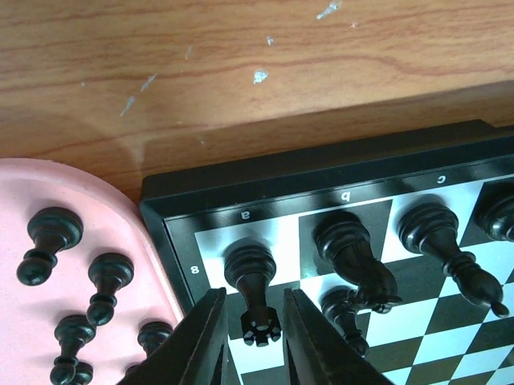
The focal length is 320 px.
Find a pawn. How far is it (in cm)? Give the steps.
Pixel: (56, 228)
Endpoints: (17, 274), (71, 211)
Apparent size = sqrt((71 - 17)^2 + (274 - 211)^2) = 83 px
True size: about 2.3 cm
Depth = focal length * true size / apparent size = 320 * 2.3 / 83 = 8.9 cm
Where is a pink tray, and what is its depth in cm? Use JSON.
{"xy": [65, 296], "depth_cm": 12.3}
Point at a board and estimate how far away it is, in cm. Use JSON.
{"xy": [436, 338], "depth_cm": 16.2}
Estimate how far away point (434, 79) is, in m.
0.097
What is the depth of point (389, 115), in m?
0.102
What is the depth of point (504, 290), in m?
0.145
